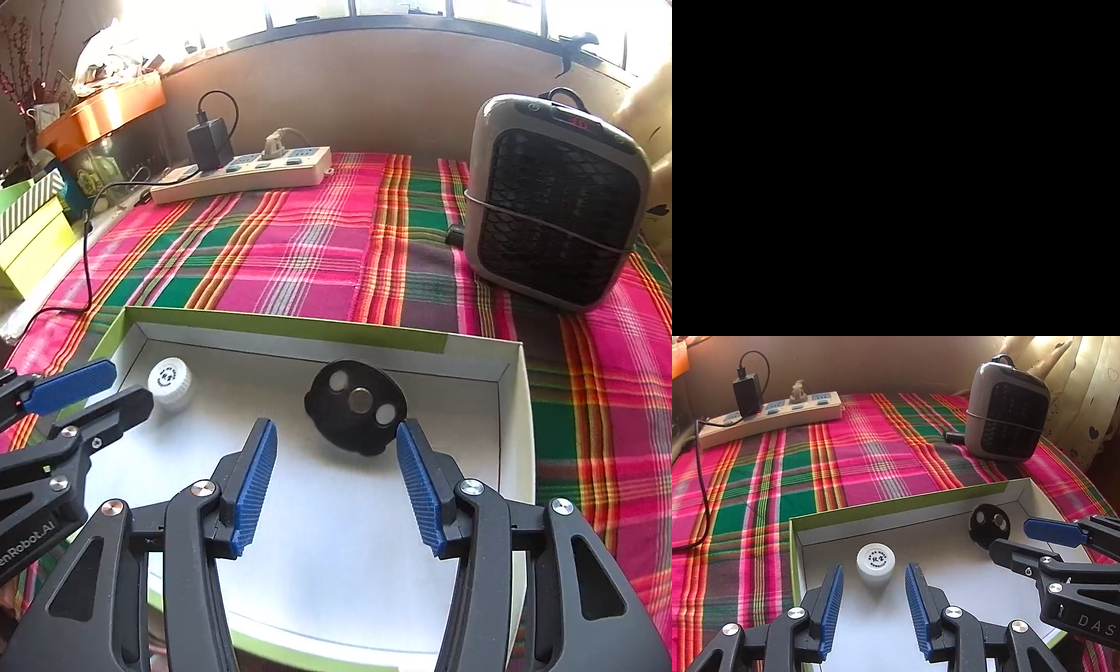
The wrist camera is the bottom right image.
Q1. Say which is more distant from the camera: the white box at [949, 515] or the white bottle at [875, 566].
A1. The white box.

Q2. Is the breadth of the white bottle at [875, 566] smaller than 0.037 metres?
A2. Yes.

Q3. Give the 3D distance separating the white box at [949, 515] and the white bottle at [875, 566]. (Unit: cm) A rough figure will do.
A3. 9 centimetres.

